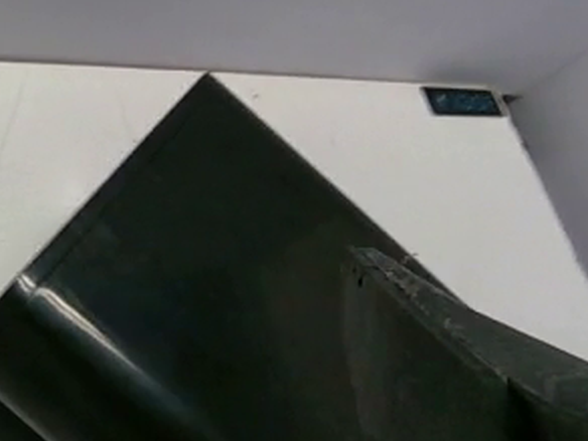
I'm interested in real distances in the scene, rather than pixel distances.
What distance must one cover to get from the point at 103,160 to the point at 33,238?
0.09 meters

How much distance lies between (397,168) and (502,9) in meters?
0.16

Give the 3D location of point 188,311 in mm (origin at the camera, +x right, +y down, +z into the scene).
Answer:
(-43, 36, 319)

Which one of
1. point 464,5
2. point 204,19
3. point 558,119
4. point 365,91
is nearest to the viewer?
point 204,19

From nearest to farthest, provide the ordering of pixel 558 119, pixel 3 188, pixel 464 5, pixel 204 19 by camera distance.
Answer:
1. pixel 3 188
2. pixel 204 19
3. pixel 464 5
4. pixel 558 119

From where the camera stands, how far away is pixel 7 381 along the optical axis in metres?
0.29

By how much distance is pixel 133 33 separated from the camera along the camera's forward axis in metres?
0.56

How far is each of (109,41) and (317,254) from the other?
0.28 metres

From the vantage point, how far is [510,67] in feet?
2.77

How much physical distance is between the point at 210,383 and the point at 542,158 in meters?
0.68

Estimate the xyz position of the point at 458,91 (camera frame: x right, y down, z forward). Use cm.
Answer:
(16.2, -13.1, 83.6)

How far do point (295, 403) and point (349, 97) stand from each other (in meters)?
0.45

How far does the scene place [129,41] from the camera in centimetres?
57.2

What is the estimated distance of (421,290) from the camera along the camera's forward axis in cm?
12.4

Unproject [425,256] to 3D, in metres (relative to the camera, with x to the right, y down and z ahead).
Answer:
(0.108, 0.030, 0.701)

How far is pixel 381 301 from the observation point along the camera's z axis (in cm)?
12.6

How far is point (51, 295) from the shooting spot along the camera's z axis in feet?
0.95

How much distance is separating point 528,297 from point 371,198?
175 millimetres

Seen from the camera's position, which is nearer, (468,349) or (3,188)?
(468,349)

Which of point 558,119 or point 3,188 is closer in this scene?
point 3,188

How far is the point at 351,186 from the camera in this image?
688 mm

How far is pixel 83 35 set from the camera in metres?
0.55

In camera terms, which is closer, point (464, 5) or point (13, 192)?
point (13, 192)
